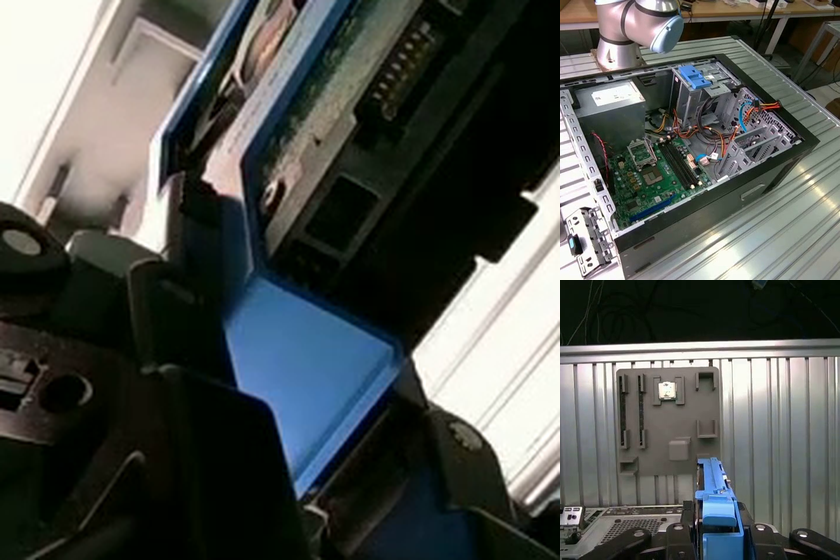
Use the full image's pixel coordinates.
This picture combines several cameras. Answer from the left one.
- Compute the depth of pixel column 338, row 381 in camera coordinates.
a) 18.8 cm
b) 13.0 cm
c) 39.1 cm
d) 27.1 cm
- b) 13.0 cm
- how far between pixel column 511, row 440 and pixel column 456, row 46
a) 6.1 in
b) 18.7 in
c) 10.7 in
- b) 18.7 in
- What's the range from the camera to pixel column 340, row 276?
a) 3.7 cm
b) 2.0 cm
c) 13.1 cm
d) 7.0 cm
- c) 13.1 cm
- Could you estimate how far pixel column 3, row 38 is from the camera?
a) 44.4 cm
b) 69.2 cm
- a) 44.4 cm
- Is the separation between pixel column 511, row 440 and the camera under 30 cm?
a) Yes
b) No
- b) No
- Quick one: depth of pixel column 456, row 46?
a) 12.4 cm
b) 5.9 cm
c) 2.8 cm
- a) 12.4 cm
